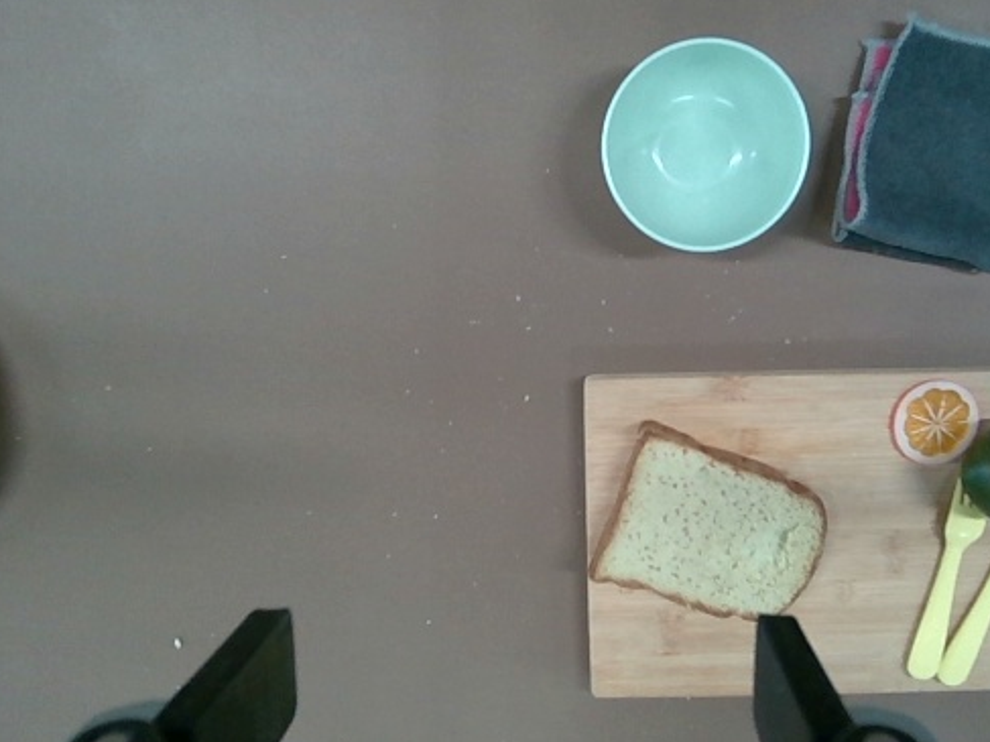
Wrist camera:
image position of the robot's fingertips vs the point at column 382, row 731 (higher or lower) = higher
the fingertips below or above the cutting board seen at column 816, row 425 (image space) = below
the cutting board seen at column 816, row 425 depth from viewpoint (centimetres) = 52.5
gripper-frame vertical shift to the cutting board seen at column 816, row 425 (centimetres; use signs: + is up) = -3.5
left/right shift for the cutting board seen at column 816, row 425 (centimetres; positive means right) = +16.9
